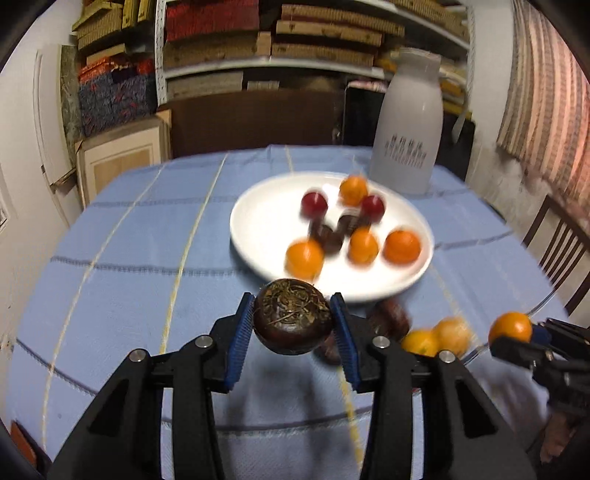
If I'm looking through this camera, how far away is the tall white jug at (408, 126)? A rough figure will do.
0.33 m
Pixel (233, 425) nearer to the lens than pixel (213, 229)?
Yes
Tell me how far into the scene the white plate at (266, 222) sits, measured from the camera. A rough figure will do.
0.30 m
Estimate depth: the tablecloth at (129, 259). A rough figure will do.
0.25 m
the depth at pixel (229, 58)? A rough figure will do.
0.78 m
